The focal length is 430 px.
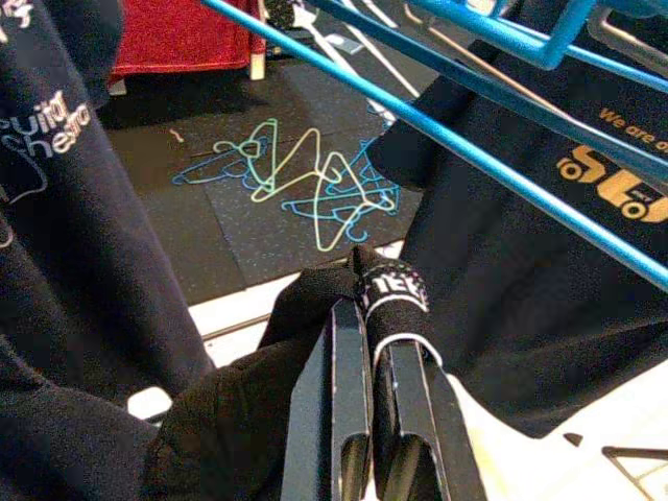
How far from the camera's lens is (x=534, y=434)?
0.656m

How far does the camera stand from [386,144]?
1.789ft

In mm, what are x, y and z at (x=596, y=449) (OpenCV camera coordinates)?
(575, 443, 940)

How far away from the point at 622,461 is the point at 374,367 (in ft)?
3.754

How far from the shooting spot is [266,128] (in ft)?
4.667

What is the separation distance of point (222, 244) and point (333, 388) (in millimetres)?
1070

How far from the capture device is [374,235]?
1217 millimetres

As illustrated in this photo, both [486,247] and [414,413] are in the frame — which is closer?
[414,413]

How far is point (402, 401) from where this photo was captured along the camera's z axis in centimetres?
7.1

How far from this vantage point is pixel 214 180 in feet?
4.063

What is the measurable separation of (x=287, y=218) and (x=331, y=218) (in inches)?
4.92

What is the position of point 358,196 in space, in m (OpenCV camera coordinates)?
(0.063, -0.161, 1.295)

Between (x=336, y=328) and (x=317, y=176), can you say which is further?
(x=317, y=176)

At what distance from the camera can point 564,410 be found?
1.911 feet

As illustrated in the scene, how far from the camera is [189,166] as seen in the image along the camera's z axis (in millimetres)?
1256

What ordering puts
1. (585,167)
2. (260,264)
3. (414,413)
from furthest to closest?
(260,264) > (585,167) > (414,413)

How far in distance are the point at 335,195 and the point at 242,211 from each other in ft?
0.922

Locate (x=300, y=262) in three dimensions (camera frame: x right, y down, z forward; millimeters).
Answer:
(-97, 33, 1109)

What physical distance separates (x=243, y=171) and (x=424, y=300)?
1.242 metres

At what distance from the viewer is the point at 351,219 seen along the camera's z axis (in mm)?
1233

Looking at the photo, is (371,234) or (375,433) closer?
(375,433)

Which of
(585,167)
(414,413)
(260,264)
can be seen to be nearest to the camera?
(414,413)
